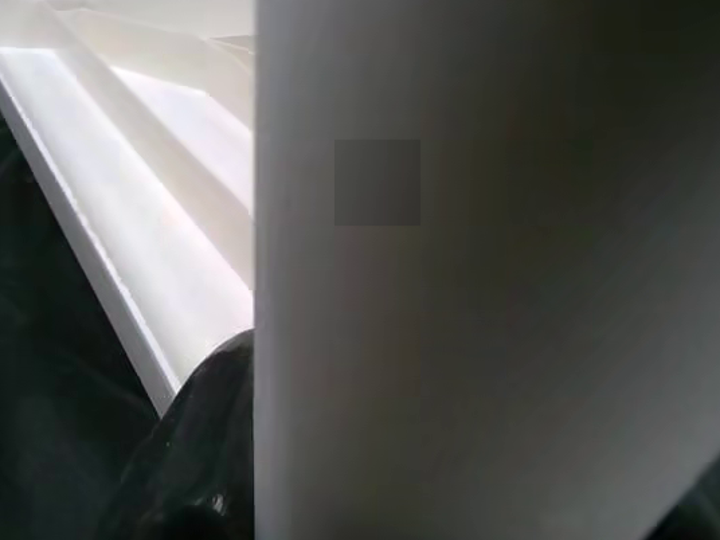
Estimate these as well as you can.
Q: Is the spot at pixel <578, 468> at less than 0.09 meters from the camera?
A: Yes
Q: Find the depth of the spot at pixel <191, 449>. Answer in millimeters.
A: Around 59 millimeters
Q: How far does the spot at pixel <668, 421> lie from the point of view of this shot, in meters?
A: Around 0.062 meters
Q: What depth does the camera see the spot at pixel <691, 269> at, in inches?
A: Around 2.1 inches
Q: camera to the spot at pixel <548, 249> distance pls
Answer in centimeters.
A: Around 5.0 centimeters
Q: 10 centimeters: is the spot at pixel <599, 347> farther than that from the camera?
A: No
